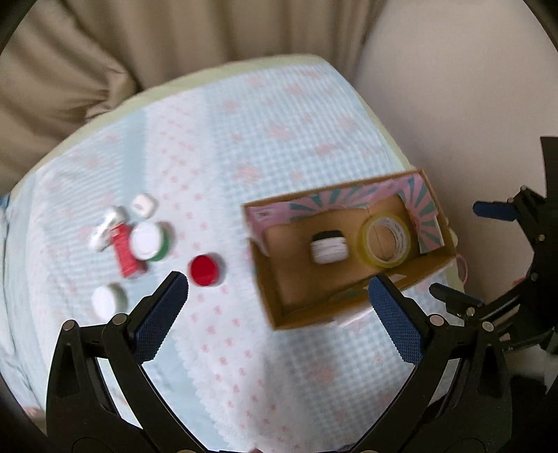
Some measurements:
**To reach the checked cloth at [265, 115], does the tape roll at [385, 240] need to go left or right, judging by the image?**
left

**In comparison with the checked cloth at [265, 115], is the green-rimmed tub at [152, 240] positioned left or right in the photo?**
left

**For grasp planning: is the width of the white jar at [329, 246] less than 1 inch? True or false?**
False

